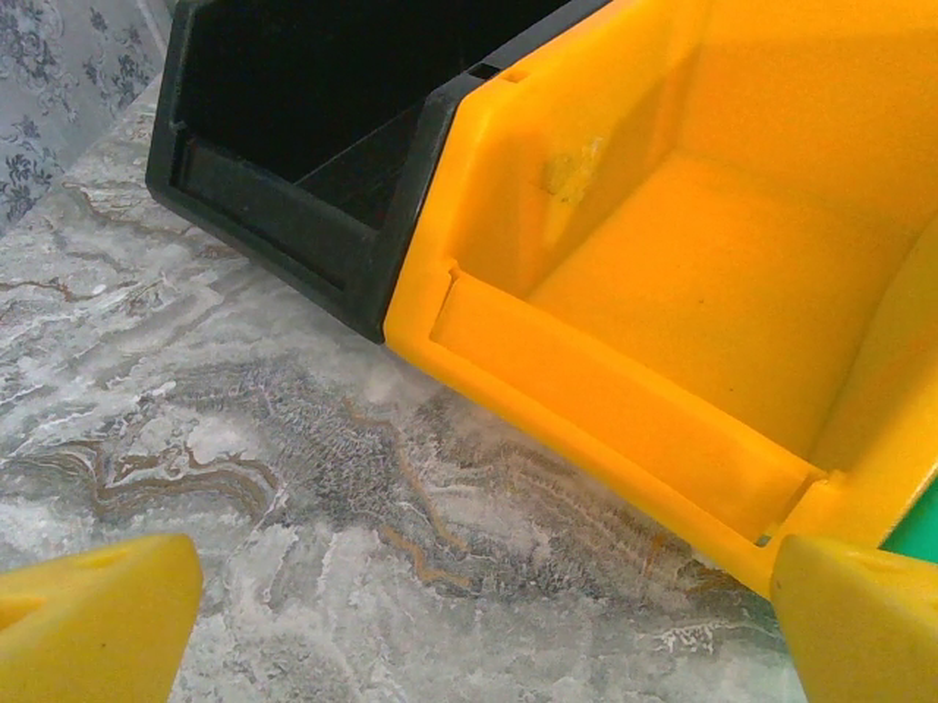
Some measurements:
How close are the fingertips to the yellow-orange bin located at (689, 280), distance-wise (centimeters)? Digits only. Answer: 14.8
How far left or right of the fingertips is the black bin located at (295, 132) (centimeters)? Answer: 7.9 to the left
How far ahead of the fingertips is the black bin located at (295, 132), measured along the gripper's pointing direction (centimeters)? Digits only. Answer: 18.4
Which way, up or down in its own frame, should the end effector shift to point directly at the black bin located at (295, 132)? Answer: up
